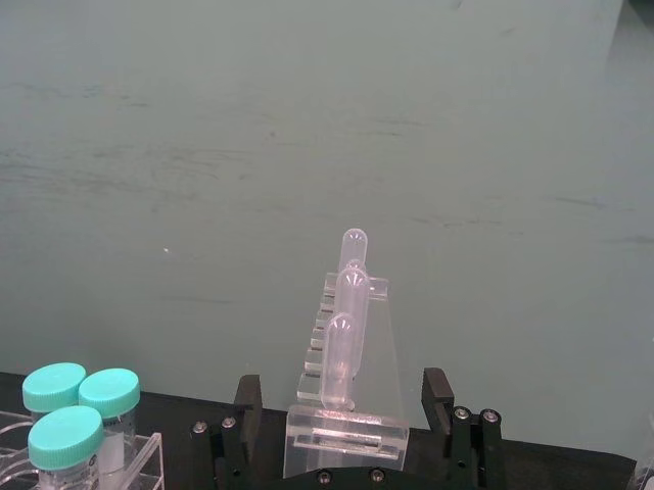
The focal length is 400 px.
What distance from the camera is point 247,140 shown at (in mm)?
610

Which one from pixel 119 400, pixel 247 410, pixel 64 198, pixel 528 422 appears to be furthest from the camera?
pixel 528 422

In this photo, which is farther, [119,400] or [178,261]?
[178,261]

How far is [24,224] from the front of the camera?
686 mm

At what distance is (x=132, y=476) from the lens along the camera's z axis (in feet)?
0.826

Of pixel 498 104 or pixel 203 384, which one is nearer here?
pixel 498 104

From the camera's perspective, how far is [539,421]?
73.2 cm

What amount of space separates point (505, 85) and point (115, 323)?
754 mm

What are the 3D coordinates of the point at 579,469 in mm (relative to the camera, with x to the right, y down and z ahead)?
(236, 207, 370)

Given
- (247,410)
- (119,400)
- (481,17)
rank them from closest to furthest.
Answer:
(247,410) → (119,400) → (481,17)

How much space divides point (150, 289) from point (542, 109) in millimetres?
685

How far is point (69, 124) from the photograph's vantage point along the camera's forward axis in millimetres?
627

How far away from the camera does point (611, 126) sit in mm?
562

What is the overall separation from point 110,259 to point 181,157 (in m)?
0.229

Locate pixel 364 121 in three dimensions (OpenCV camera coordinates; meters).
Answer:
(0.056, -0.181, 0.584)

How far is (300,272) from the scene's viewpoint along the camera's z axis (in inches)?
26.48

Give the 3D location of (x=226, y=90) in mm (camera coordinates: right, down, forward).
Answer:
(-146, -229, 589)

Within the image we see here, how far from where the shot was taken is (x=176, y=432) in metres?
0.380

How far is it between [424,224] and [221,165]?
0.329m

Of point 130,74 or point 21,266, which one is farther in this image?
point 21,266

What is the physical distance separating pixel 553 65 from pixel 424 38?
180 mm

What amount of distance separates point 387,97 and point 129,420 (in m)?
0.501

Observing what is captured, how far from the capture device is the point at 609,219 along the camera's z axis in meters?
0.599
